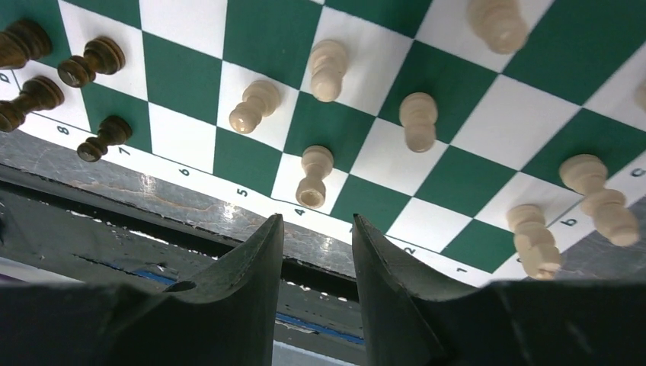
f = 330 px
Input: If a right-to-left scan line sweeps across the photo, does it pass the gripper after or before the dark pawn at (115, 131)?
Output: Before
Input: Told to pick the object farther left in the photo, which should the robot choose: the pale pawn at (261, 95) or the dark pawn at (115, 131)?
Output: The dark pawn
